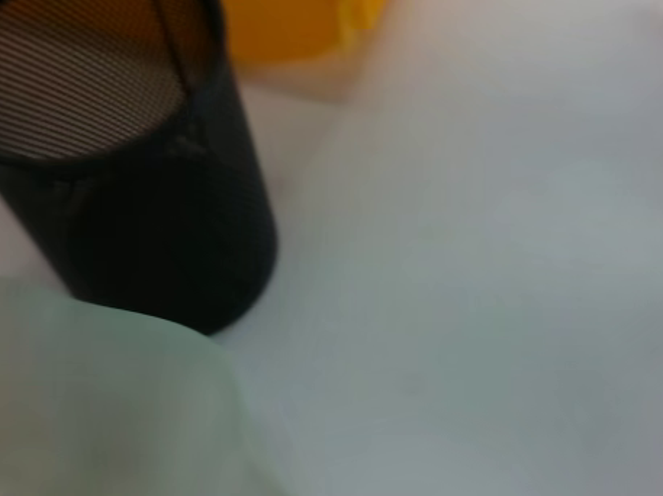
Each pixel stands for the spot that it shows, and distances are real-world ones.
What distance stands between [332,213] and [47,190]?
12.1 centimetres

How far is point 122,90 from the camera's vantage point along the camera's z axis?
0.994 feet

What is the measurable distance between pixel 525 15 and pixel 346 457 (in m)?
0.20

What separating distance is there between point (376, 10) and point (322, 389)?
0.470 feet

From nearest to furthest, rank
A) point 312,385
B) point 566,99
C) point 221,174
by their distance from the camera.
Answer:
1. point 221,174
2. point 312,385
3. point 566,99

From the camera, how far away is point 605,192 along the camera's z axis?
0.32m

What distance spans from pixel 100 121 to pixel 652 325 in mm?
196

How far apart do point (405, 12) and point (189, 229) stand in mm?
164

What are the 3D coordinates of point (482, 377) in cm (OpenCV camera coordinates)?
(4.9, 4.3, 28.8)

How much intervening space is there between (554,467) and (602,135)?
0.13 metres

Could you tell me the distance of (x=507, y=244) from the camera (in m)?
0.31

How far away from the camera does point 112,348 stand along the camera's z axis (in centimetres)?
25.3

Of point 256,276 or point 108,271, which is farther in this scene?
point 256,276

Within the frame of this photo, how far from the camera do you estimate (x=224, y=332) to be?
306 millimetres

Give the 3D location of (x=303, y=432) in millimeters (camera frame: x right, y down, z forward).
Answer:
(-9, 60, 284)

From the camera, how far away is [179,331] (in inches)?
9.78

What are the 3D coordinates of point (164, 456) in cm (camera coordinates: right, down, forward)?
(-4.9, 6.1, 25.5)

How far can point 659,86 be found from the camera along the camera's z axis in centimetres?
34.2

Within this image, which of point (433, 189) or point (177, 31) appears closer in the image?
point (177, 31)

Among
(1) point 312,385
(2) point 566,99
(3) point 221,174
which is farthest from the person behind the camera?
(2) point 566,99

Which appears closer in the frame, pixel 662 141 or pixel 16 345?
pixel 16 345

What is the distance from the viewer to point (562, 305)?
0.30 meters

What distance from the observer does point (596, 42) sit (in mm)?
357
